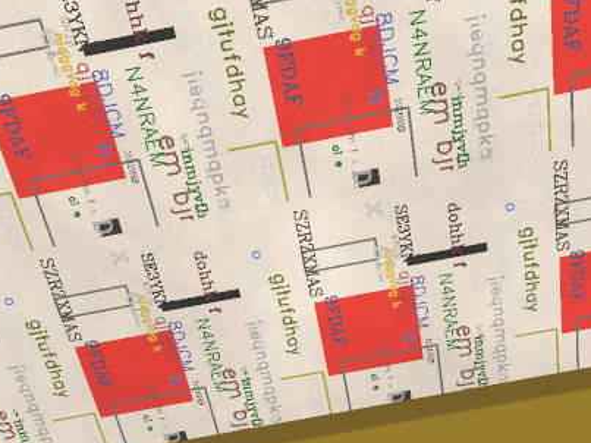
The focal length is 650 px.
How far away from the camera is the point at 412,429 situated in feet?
0.70

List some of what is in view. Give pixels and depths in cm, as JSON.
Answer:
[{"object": "book", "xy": [305, 153], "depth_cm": 17.4}]

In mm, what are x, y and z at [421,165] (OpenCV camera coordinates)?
(34, -15, 176)

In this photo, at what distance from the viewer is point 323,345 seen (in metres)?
0.19

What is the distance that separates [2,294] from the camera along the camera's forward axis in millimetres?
184

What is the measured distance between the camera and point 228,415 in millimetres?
199

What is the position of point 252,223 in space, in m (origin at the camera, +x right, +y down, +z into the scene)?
(-0.012, 0.001, 0.179)

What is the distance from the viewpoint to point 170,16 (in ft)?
0.53

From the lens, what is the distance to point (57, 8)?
161mm

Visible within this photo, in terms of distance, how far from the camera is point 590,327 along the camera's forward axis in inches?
7.60

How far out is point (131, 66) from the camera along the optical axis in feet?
0.54
